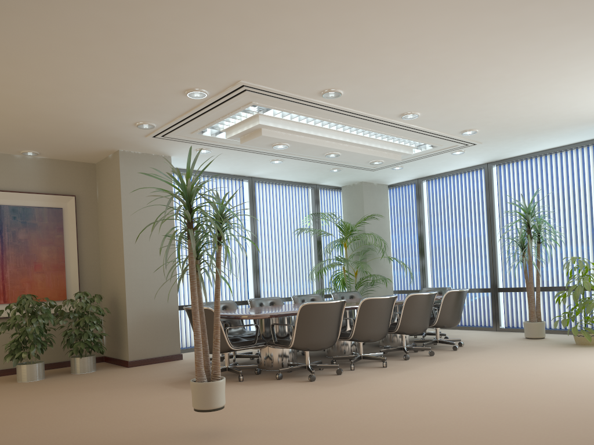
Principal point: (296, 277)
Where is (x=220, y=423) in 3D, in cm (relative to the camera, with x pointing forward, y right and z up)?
(399, -60, -115)

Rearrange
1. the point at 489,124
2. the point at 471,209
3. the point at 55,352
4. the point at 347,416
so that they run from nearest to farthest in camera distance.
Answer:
the point at 347,416 → the point at 489,124 → the point at 55,352 → the point at 471,209

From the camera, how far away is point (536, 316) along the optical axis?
8.03 m

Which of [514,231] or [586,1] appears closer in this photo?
[586,1]

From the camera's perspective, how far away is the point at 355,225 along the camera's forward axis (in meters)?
9.78

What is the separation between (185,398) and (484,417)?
108 inches

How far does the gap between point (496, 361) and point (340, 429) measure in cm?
318

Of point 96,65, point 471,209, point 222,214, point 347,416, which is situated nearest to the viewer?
point 222,214

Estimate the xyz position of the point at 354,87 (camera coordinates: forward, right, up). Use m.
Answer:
(5.26, 0.59, 1.95)

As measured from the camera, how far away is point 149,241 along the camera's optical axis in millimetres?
7367

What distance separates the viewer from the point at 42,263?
7259mm

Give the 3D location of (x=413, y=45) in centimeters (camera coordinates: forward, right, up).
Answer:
(436, 100, 198)

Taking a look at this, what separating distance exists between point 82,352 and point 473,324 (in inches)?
270

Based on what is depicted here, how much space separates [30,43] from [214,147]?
3349mm

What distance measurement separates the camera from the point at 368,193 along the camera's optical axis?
1049cm

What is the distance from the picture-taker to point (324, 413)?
414 cm

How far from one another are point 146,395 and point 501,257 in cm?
679

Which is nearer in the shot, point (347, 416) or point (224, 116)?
point (347, 416)

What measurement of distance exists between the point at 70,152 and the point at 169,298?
2455 millimetres

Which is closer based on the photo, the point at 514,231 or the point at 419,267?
the point at 514,231

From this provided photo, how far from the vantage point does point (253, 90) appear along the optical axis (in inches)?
203

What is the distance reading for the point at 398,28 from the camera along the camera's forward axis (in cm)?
404

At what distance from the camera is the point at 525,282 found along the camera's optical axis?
890cm
